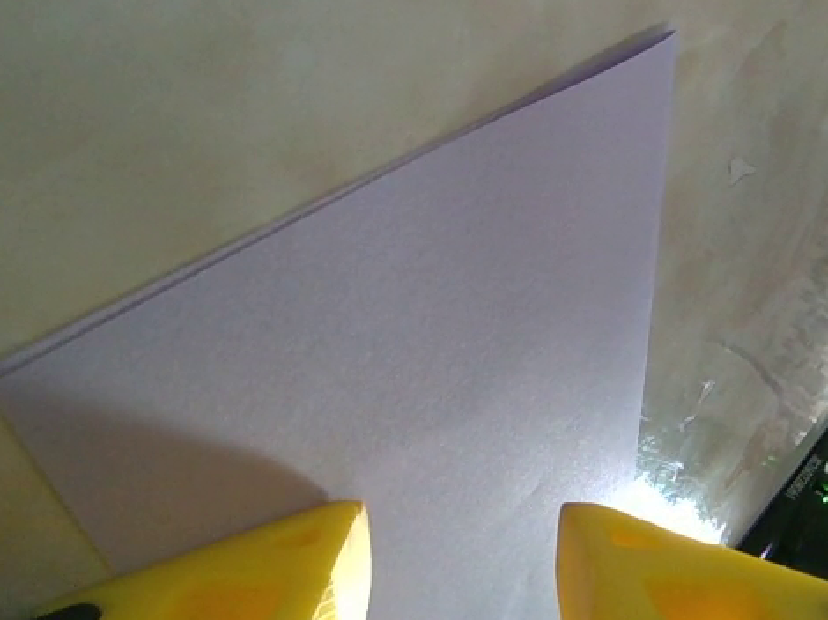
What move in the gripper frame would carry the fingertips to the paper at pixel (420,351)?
left: 0.006m; up: 0.024m; forward: 0.009m
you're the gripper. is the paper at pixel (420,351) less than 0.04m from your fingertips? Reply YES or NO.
YES
